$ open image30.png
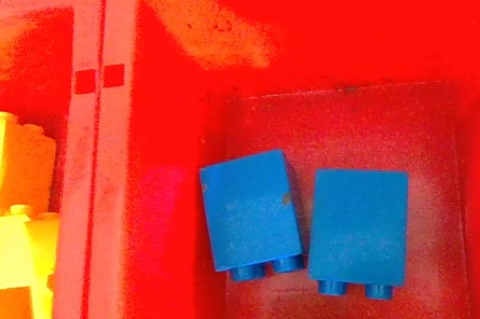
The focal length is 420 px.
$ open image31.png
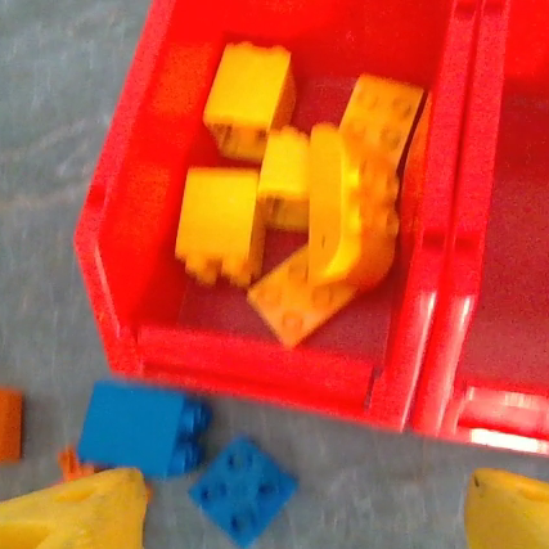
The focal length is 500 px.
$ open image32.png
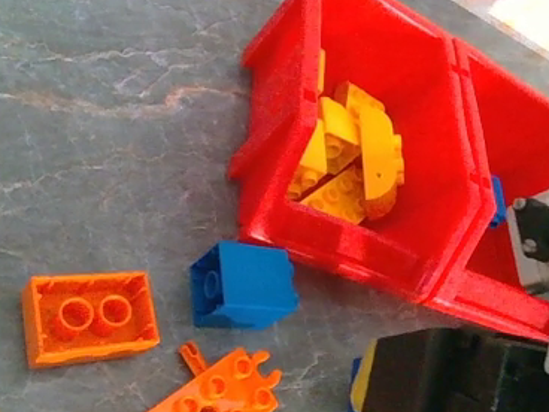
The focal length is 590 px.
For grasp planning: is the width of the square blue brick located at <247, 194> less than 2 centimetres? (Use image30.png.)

no

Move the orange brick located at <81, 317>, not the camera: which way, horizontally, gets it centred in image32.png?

right

